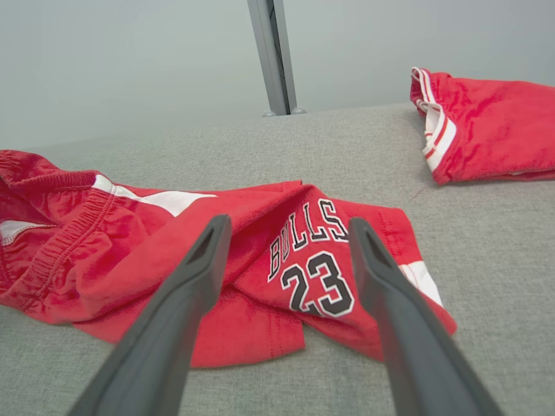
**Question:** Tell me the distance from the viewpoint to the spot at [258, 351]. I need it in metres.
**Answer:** 0.163 m

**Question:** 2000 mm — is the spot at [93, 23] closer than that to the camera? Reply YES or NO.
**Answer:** YES

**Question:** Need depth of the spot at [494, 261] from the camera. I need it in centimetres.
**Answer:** 18.5 cm

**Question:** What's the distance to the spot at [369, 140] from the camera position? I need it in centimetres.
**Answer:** 31.4 cm

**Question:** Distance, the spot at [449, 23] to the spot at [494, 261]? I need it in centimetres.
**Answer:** 55.6 cm

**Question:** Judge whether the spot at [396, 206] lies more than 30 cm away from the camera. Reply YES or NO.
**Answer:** NO

